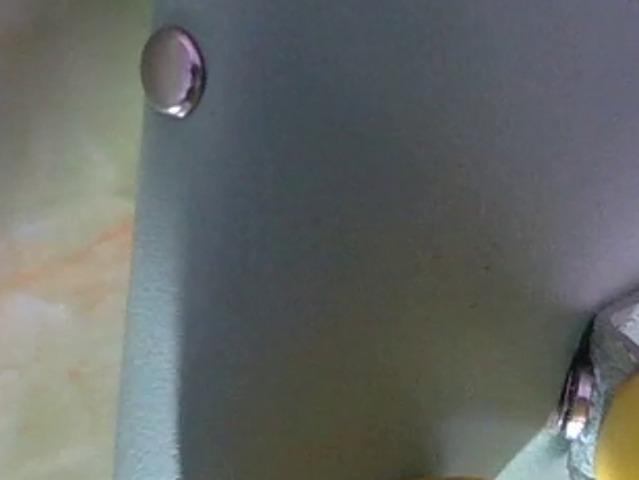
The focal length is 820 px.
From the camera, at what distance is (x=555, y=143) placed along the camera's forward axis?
3.41 inches

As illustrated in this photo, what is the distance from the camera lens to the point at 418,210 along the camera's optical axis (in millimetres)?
77

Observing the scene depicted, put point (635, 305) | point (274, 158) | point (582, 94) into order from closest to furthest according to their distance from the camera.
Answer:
point (274, 158)
point (582, 94)
point (635, 305)

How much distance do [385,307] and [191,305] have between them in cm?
2.0

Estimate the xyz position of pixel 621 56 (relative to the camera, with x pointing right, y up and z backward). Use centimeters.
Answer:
(3.5, 2.1, -8.9)

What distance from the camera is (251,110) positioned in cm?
6.4

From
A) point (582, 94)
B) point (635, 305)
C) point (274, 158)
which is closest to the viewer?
point (274, 158)

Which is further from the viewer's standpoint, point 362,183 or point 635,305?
point 635,305

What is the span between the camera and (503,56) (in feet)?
0.254

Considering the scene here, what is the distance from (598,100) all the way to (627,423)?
0.121 ft

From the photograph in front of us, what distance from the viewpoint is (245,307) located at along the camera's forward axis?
0.229 feet

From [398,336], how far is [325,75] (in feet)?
0.092

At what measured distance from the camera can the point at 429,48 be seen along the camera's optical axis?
0.235ft

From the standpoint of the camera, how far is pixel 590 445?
10.4 cm

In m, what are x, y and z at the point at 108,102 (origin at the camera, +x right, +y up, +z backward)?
(-0.018, 0.012, -0.072)

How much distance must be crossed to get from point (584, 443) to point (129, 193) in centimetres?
6.8

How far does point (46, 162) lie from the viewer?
71 millimetres

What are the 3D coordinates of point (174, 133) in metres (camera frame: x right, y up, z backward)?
(-0.011, 0.008, -0.065)

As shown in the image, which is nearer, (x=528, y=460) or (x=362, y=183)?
(x=362, y=183)

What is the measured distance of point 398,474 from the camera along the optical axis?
0.087 meters

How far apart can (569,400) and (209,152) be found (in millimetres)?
63

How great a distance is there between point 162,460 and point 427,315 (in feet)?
0.093

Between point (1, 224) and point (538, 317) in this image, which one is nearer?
point (1, 224)
